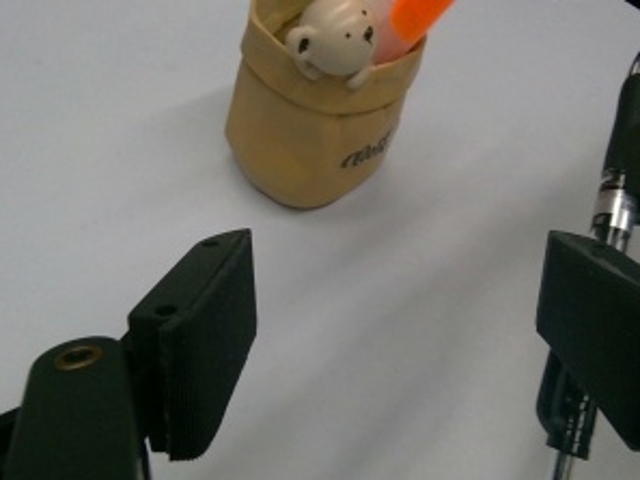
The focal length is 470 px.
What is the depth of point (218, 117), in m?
0.250
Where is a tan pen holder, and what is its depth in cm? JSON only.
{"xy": [309, 128], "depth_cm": 18.9}
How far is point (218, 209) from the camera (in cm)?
21.9
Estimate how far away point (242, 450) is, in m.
0.167
